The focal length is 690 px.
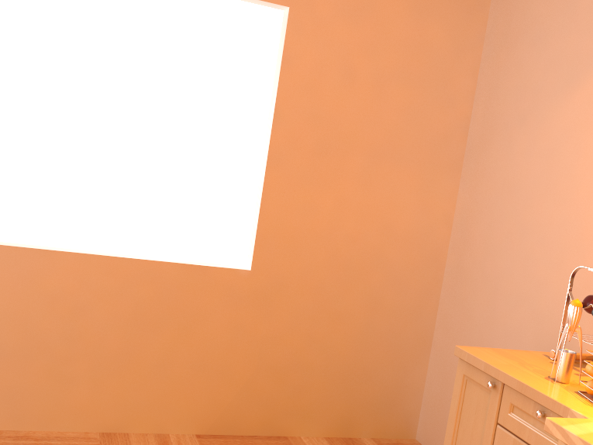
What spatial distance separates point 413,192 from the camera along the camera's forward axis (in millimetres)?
3826

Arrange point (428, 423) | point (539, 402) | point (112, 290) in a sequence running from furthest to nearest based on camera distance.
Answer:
point (428, 423), point (112, 290), point (539, 402)

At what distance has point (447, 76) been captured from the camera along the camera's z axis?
3.81m

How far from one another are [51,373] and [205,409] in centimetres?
80

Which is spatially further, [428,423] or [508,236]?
[428,423]

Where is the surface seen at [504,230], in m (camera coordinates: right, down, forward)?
(1.05, 0.04, 3.45)

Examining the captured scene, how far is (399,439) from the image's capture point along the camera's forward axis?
13.0ft

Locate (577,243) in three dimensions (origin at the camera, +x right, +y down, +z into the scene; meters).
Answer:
(1.21, 0.09, 2.95)

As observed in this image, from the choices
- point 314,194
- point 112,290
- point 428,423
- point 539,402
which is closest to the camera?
point 539,402

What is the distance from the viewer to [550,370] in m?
2.45

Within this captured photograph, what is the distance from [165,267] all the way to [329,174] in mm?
987

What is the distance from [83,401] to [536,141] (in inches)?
101

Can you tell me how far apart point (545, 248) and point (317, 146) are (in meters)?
1.25

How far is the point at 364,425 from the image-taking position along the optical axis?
3.90 metres

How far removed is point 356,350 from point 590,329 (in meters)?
1.37

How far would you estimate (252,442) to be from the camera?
3.61 meters

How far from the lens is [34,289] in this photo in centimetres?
328

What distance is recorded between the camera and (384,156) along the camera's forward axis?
3749mm

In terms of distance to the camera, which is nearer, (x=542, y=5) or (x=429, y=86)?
(x=542, y=5)

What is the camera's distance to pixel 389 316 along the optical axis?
3.87 meters

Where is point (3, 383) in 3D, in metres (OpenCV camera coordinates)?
(-1.40, 0.77, 3.29)

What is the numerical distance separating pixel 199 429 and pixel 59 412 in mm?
715

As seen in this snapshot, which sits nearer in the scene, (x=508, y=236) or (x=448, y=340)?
(x=508, y=236)
